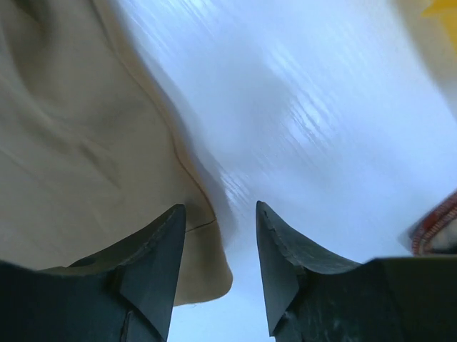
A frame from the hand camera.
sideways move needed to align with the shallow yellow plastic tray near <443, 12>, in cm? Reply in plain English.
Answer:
The lateral offset of the shallow yellow plastic tray near <443, 12> from the gripper fingertips is 10.5 cm to the right.
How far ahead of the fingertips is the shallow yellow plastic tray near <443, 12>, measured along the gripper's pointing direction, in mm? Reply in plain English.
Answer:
The fingertips would come level with the shallow yellow plastic tray near <443, 12> after a forward move of 59 mm.
